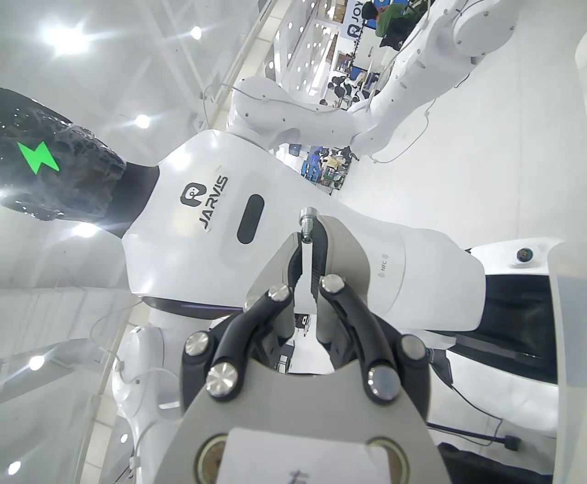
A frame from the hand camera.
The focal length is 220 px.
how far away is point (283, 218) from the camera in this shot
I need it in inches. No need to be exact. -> Approximately 13in
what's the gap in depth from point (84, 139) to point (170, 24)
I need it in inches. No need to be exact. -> Approximately 113in
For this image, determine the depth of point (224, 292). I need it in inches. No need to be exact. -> Approximately 11in
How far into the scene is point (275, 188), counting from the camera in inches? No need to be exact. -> Approximately 13in
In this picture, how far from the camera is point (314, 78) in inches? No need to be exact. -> Approximately 213in
